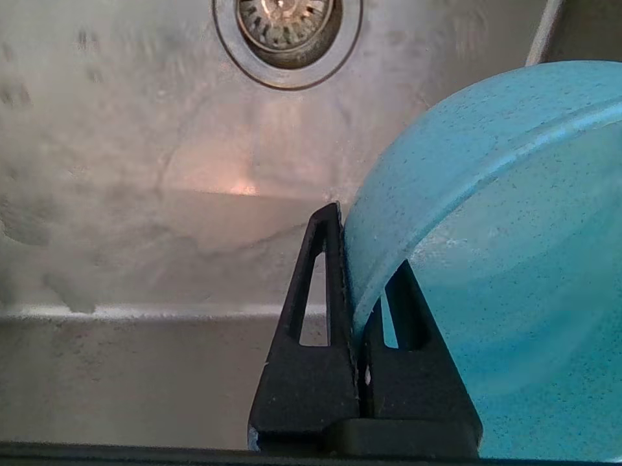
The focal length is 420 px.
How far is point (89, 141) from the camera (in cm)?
31.7
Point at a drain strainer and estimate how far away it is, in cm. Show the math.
Location: (288, 37)
Edge pixels: (223, 44), (352, 44)
Apparent size = 352 - 223 = 129 px
Actual size ≈ 10.6 cm
Distance from the camera = focal length · actual size / apparent size = 420 · 10.6 / 129 = 34.5 cm
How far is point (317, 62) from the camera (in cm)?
34.5
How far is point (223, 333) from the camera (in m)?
0.367
